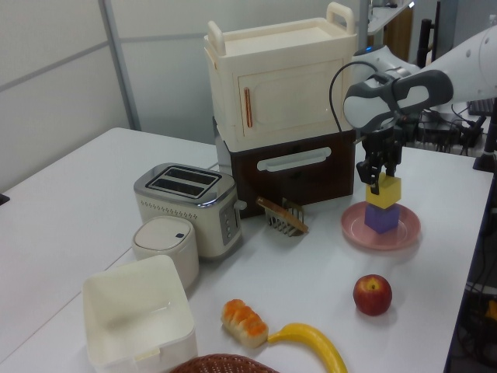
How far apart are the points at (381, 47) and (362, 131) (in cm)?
20.1
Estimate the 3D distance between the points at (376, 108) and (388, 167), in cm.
32.8
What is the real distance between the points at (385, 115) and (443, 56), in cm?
14.9
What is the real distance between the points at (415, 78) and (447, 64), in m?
0.055
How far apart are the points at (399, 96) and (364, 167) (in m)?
0.292
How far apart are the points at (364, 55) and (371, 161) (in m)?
0.255
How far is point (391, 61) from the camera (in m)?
0.975
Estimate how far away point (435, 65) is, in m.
0.781
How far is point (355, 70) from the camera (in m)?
1.024
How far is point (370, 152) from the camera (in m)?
1.117
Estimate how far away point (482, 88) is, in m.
0.743
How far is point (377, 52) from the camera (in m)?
0.988
